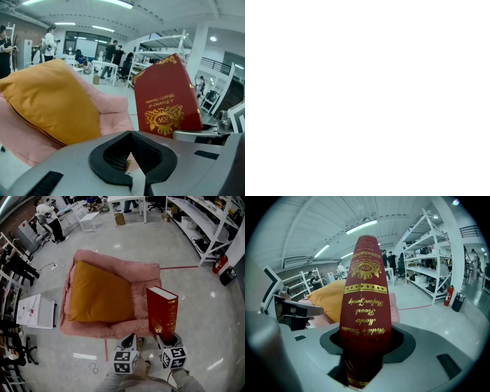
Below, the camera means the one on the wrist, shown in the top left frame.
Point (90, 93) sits 572 mm from the camera.
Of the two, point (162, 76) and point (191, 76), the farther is point (191, 76).
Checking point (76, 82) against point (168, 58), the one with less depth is point (168, 58).
